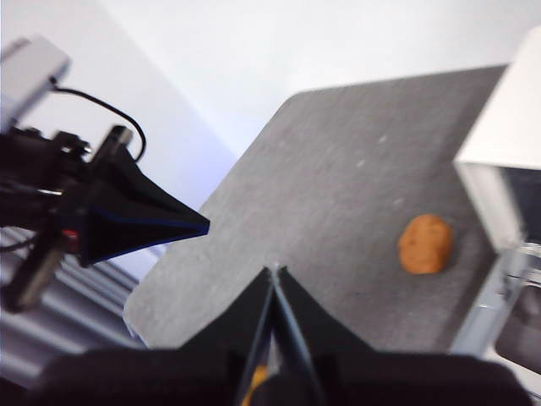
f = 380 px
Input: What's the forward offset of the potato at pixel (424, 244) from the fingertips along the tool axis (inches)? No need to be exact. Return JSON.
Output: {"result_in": 13}
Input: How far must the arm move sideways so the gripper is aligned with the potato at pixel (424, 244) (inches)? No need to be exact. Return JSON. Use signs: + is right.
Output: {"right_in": 8}
